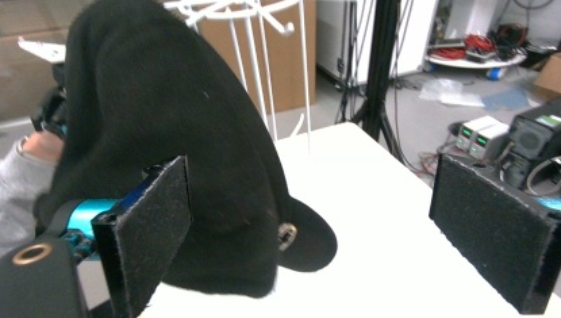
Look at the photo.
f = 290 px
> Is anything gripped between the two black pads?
No, the pads are open with nothing gripped between them.
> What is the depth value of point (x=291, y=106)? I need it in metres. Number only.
2.25
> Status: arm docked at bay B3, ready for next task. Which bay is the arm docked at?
The arm is docked at bay B3.
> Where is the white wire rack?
Behind the black cap
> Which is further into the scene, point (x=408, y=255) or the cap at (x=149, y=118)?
point (x=408, y=255)
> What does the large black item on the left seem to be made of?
Soft fabric
